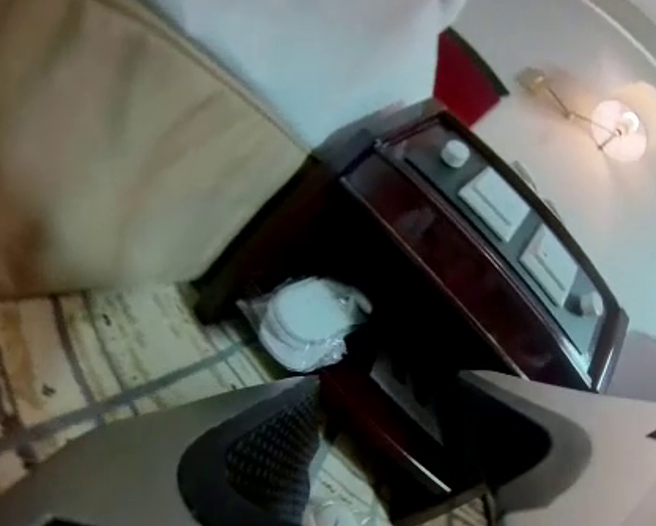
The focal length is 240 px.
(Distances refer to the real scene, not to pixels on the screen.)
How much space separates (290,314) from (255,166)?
17.7 cm

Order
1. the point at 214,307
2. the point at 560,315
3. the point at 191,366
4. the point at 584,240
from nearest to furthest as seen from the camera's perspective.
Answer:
the point at 560,315, the point at 191,366, the point at 214,307, the point at 584,240

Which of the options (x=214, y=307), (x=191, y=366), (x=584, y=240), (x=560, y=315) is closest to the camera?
(x=560, y=315)

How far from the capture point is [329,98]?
251 mm

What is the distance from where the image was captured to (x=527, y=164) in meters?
0.610

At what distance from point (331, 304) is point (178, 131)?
26.6cm

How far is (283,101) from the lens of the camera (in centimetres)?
22.1

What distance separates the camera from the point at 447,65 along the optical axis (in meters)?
0.679

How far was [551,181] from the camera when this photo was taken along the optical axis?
1.900 ft

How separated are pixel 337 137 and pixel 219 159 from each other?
0.167 m

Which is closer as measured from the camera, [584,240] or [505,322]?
[505,322]

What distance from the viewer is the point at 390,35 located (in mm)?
207

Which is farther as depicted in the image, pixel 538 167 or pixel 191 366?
pixel 538 167

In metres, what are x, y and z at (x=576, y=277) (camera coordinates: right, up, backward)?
(0.349, -0.025, -0.224)

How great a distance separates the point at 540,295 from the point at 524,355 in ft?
0.257

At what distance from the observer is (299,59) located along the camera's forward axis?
186 millimetres

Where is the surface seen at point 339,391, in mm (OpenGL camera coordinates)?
(9, -168, -293)

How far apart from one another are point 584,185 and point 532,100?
1.300 ft

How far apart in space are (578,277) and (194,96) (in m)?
0.495

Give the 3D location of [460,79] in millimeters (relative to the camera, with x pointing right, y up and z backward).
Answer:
(463, 706, -666)

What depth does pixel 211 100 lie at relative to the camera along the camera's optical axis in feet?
0.567

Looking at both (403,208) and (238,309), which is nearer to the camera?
(403,208)

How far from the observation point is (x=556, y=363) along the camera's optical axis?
197 millimetres
